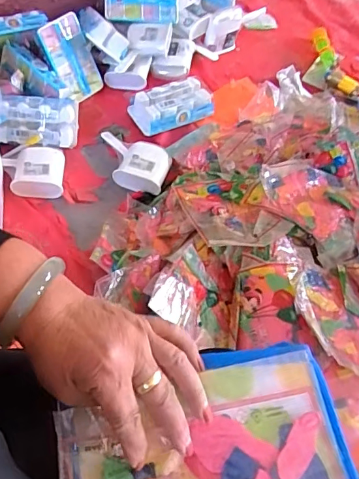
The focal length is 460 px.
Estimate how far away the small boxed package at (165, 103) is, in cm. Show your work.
Opposite edges: (131, 119), (211, 93)
True size ~ 19.6 cm
Apparent size = sqrt((211 - 131)**2 + (119 - 93)**2) = 84 px
Depth = focal length * true size / apparent size = 460 * 19.6 / 84 = 107.3 cm
